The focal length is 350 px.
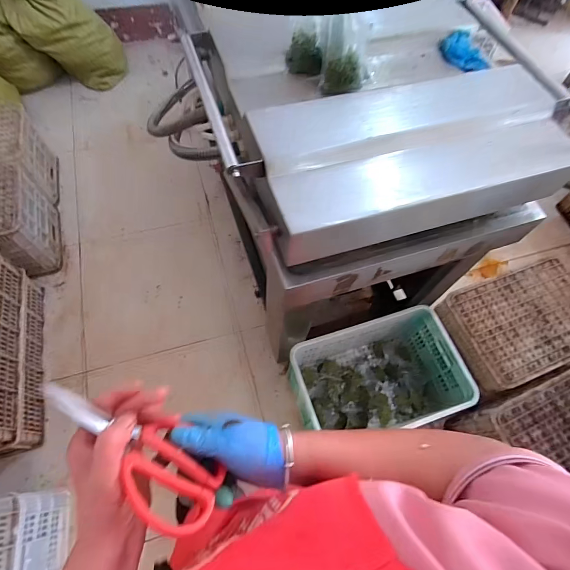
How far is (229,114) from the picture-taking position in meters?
0.785

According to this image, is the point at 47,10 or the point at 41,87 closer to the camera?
the point at 47,10

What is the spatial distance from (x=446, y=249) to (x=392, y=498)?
666 millimetres

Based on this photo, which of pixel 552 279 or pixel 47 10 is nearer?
pixel 552 279

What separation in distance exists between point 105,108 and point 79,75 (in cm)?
23.0

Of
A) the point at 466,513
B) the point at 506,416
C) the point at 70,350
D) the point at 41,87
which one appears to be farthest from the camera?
the point at 41,87

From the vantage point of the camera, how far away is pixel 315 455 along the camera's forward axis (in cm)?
33.6

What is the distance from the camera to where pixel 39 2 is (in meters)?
1.821

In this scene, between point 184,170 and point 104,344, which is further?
point 184,170

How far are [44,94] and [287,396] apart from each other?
229.5 cm

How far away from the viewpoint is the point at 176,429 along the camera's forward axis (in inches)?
12.47

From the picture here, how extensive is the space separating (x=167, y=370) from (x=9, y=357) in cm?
51.4

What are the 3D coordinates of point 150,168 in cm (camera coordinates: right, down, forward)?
(-75.5, -65.5, 197.6)

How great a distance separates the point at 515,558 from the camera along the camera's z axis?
17.6 cm

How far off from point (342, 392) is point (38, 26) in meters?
2.439

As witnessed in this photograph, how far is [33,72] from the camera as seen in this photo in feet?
6.691

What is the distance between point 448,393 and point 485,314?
31.6 centimetres

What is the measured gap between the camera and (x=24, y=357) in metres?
1.249

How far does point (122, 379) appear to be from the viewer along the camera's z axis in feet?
4.533

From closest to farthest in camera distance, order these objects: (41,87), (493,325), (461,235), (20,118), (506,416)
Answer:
1. (461,235)
2. (506,416)
3. (493,325)
4. (20,118)
5. (41,87)

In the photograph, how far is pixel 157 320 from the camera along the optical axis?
1.502 metres

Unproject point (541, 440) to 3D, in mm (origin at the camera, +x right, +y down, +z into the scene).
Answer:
(767, 465, 1054)

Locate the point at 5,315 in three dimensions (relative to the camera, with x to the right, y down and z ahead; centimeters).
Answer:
(-95.5, 10.3, 120.0)
